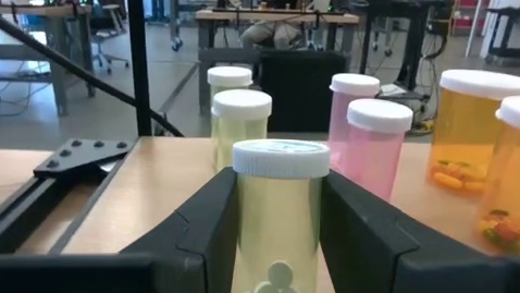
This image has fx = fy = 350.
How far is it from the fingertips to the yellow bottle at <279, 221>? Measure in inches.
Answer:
My estimate: 0.7 in.
